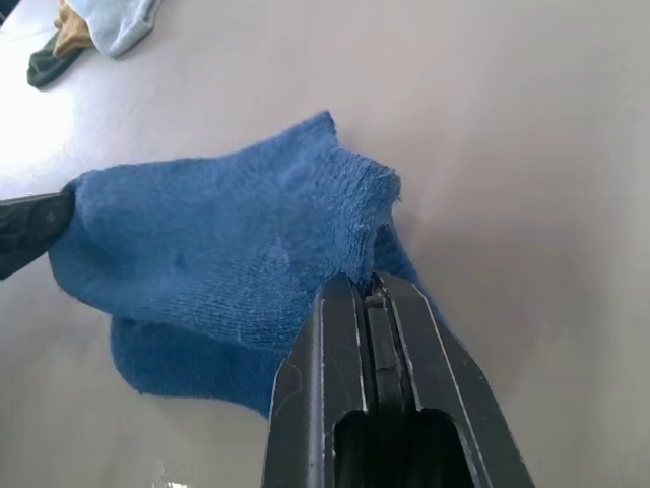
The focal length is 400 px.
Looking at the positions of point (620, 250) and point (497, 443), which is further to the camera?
point (620, 250)

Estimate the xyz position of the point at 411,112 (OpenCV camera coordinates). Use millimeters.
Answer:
(41, -60, 178)

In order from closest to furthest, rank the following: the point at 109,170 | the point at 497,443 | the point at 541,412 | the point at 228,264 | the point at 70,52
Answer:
1. the point at 497,443
2. the point at 541,412
3. the point at 228,264
4. the point at 109,170
5. the point at 70,52

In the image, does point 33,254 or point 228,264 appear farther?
point 33,254

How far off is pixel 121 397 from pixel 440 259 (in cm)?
15.9

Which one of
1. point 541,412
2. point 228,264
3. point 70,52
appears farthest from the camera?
point 70,52

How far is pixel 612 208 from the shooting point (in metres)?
0.127

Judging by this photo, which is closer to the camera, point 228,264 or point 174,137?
point 228,264

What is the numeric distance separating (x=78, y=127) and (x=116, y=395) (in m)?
0.245

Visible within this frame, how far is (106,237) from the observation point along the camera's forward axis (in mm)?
176

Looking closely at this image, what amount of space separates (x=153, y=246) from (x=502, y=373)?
5.45 inches

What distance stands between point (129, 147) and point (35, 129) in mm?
169

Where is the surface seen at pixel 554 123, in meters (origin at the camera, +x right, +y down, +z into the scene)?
(0.088, -0.045, 0.148)

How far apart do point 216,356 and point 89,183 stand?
10.5 cm

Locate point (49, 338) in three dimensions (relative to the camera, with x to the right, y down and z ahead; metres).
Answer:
(-0.156, 0.054, 0.228)

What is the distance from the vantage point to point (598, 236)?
12.5 centimetres

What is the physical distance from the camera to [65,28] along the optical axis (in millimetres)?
398

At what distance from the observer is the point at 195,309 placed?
0.444ft

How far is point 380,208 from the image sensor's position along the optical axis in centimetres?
10.1

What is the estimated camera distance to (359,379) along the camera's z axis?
0.060 metres

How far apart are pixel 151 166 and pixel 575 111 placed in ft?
0.577

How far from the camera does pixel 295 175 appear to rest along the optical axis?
0.143 m

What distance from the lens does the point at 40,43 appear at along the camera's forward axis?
47.7 centimetres
